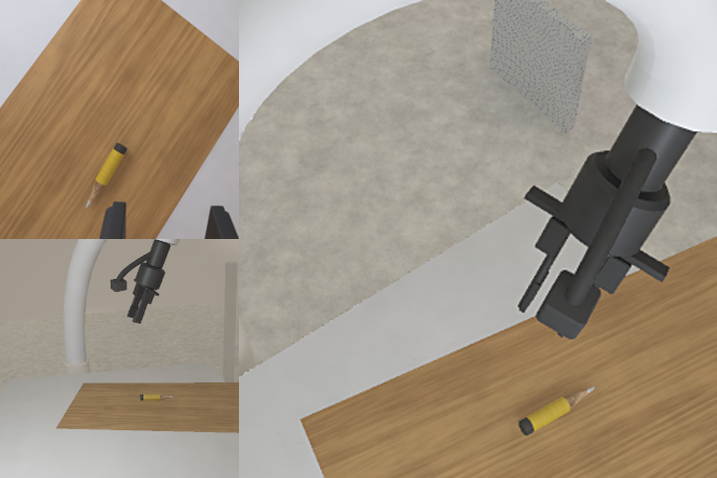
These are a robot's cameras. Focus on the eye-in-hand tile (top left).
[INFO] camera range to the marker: 30.5 cm.
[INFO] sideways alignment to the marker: Left by 6.1 cm.
